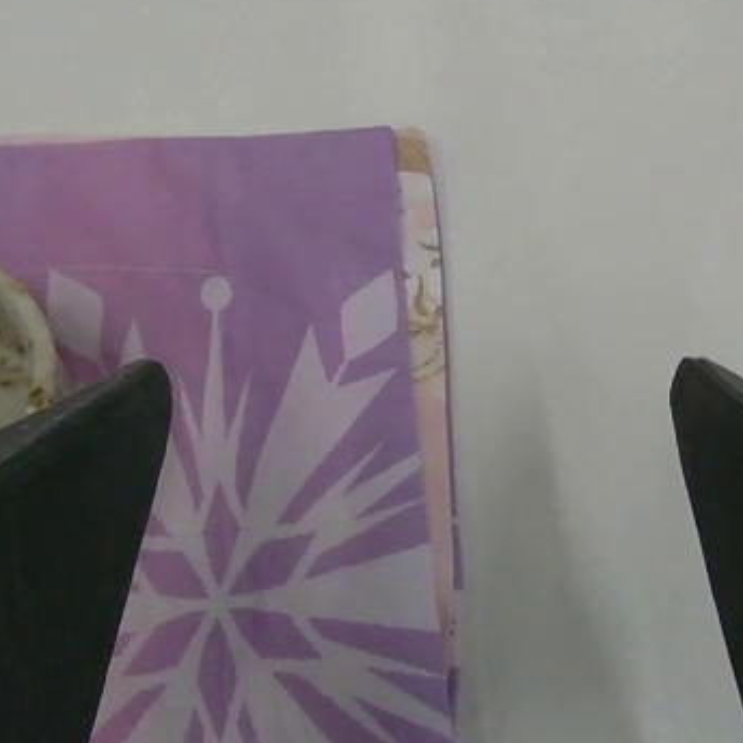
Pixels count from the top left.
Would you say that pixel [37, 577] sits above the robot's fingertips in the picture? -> no
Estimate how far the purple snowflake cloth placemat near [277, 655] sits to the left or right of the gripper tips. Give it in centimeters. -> 3.3 cm left
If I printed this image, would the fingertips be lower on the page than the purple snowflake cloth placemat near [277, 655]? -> no
